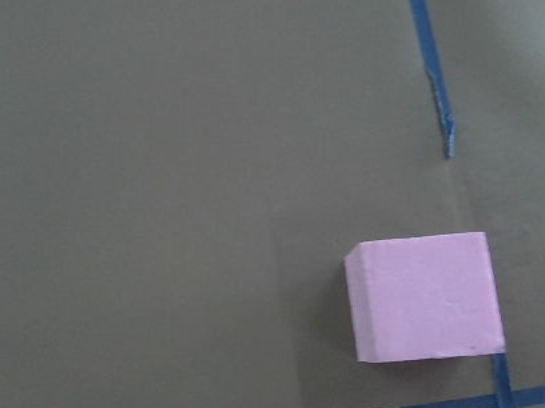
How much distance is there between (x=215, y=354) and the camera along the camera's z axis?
34.9 centimetres

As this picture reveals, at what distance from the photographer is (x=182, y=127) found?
382 mm

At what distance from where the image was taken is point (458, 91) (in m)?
0.392

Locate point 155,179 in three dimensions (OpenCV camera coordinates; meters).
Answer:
(-0.070, -0.015, 0.373)

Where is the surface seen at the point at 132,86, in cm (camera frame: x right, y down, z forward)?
(-8.6, -7.3, 38.7)

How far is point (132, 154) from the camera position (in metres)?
0.377

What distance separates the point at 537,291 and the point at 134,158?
250mm

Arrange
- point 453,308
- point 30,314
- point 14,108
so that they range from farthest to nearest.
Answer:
point 14,108, point 30,314, point 453,308

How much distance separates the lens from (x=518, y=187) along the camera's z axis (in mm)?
378

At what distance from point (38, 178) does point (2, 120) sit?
0.144 ft

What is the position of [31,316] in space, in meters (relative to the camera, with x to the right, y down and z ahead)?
(-0.139, 0.065, 0.351)

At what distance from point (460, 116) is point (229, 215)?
15.4cm

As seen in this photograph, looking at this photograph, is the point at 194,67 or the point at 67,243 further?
the point at 194,67

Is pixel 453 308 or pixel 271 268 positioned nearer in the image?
pixel 453 308

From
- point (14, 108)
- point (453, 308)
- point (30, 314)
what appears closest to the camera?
point (453, 308)

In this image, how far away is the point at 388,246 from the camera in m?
0.308

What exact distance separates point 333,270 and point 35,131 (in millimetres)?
199

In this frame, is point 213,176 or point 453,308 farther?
point 213,176

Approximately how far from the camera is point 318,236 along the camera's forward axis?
0.368m

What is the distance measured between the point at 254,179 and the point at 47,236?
0.127 metres

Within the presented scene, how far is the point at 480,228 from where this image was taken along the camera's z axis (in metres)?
0.371

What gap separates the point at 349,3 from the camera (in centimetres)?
40.4

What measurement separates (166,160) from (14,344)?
0.139m
